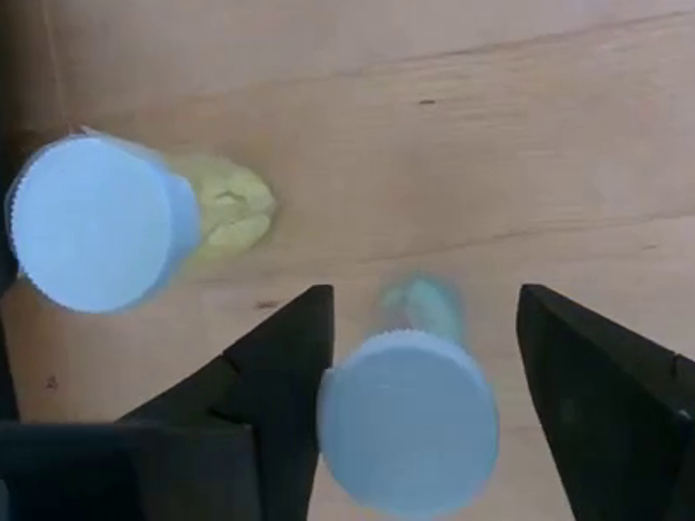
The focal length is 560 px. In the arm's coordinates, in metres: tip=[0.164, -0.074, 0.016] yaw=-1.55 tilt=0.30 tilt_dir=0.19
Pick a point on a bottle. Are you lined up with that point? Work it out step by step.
Bottle: pixel (411, 416)
Going straight down, the gripper lands at: (418, 312)
Error right in the picture ≈ -0.001 m
Error up in the picture ≈ -0.007 m
Picture right, in the arm's axes = (cos(yaw), sin(yaw)) = (cos(-1.55), sin(-1.55)) = (0.021, -1.000)
Picture up, in the arm's axes = (-sin(yaw), cos(yaw)) = (1.000, 0.021)
Move = error right * picture right + error up * picture up = -0.001 * (0.021, -1.000) + (-0.007) * (1.000, 0.021) = (-0.007, 0.001) m
New position = tip + move = (0.164, -0.074) + (-0.007, 0.001) = (0.157, -0.073) m
Distance to move = sqrt((-0.007)^2 + 0.001^2) = 0.007 m
Lined up (within 0.02 m)? 0.007 < 0.02, so yes
